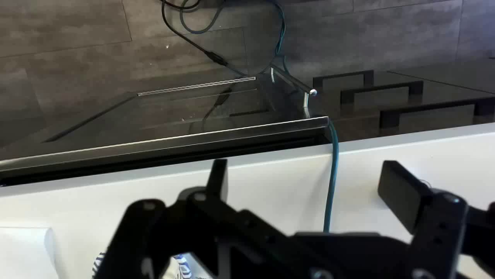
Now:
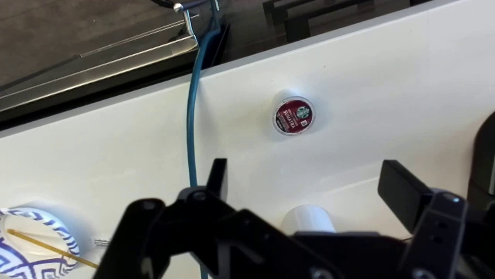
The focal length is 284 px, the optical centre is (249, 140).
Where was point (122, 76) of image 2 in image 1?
[258, 138]
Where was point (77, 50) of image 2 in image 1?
[126, 86]
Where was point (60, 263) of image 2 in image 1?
out of view
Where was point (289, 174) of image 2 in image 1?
hidden
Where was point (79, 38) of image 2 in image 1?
[131, 77]
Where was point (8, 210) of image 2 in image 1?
hidden
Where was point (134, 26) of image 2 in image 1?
[185, 75]
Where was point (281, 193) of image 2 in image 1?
hidden
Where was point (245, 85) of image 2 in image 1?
[371, 162]
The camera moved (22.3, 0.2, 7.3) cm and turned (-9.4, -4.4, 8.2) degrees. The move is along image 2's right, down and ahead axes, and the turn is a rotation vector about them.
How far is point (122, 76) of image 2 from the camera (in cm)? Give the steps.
Match in image 1: (258, 138)
Lens distortion: small
Without the rotation = (258, 138) rotated by (9.4, 4.4, -8.2) degrees = (276, 88)
Parallax in x = 276 − 122 = 154 px
Pixels from centre = 276 − 249 = 27 px
Depth = (focal length × move right − pixels from centre × move ahead) ÷ parallax = (284 × 22.3 − 27 × 7.3) ÷ 154 = (6333.2 − 197.1) ÷ 154 = 6136.1 ÷ 154 = 39.8 cm
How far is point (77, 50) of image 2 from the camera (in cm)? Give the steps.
Match in image 1: (126, 86)
Lens distortion: small
Without the rotation = (126, 86) rotated by (9.4, 4.4, -8.2) degrees = (137, 56)
Parallax in x = 137 − 77 = 60 px
Pixels from centre = 137 − 249 = -112 px
Depth = (focal length × move right − pixels from centre × move ahead) ÷ parallax = (284 × 22.3 − (-112) × 7.3) ÷ 60 = (6333.2 − (-817.6)) ÷ 60 = 7150.8 ÷ 60 = 119.2 cm
